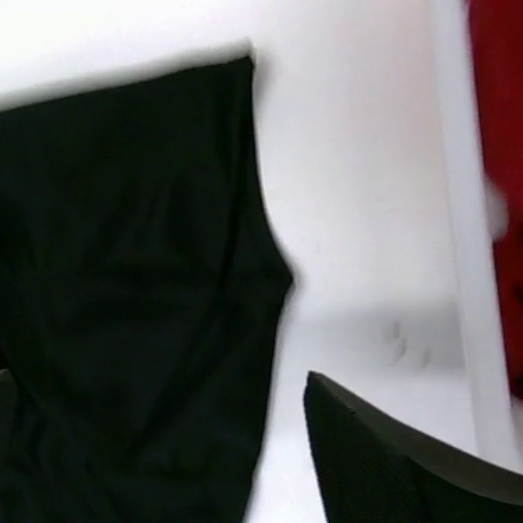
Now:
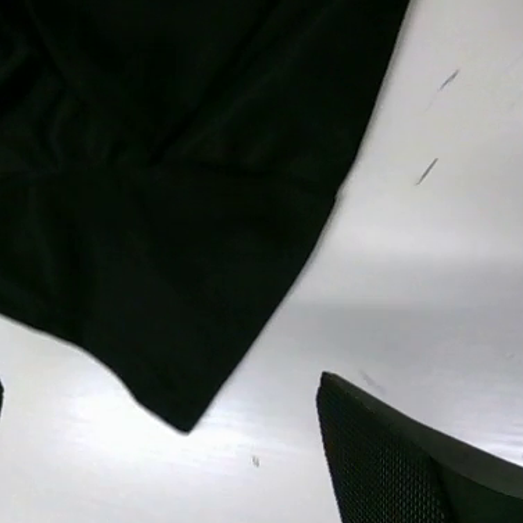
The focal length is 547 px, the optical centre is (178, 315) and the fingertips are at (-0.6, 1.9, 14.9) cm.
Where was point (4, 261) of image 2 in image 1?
out of view
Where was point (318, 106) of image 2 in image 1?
[228, 423]
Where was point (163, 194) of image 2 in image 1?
[128, 494]
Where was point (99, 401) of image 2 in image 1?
out of view
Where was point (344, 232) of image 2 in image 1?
[261, 511]
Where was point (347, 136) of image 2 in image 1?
[251, 442]
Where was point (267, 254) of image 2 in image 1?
out of view
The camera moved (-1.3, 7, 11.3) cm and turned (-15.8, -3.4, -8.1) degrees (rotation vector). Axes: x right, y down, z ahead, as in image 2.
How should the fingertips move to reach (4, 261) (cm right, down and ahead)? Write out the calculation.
In image 1: out of view, so can't triangulate
Depth by eye ≈ 29.0 cm
Right of the camera = (x - centre x) × depth / focal length = (4 - 178) × 29.0 / 547 = -9.2 cm
Down from the camera = (y - centre y) × depth / focal length = (261 - 315) × 29.0 / 547 = -2.9 cm
Offset = (right, down, depth) - fingertips = (-9.2, -2.9, 29.0) - (-0.6, 1.9, 14.9) = (-8.6, -4.8, 14.1) cm
If I closed now, would that point be between the fingertips? no
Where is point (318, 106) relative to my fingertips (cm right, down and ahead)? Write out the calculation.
In image 1: (228, 423)
Lens distortion: small
Corrected for the turn = (228, 423) rotated by (15.8, 3.4, 8.1) degrees = (255, 280)
Shift in y = 280 - 106 = 174 px
Pixels from centre = 280 - 315 = -35 px
Depth = (focal length × move down - pixels from centre × move ahead) / shift = (547 × 7 - (-35) × 11.3) / 174 = (3829 - (-395.5)) / 174 = 4224.5 / 174 = 24.3 cm
Right of the camera = (x - centre x) × depth / focal length = (318 - 178) × 24.3 / 547 = 6.2 cm
Down from the camera = (y - centre y) × depth / focal length = (106 - 315) × 24.3 / 547 = -9.3 cm
Offset = (right, down, depth) - fingertips = (6.2, -9.3, 24.3) - (-0.6, 1.9, 14.9) = (6.8, -11.2, 9.4) cm
If I closed now, would that point be between the fingertips? no
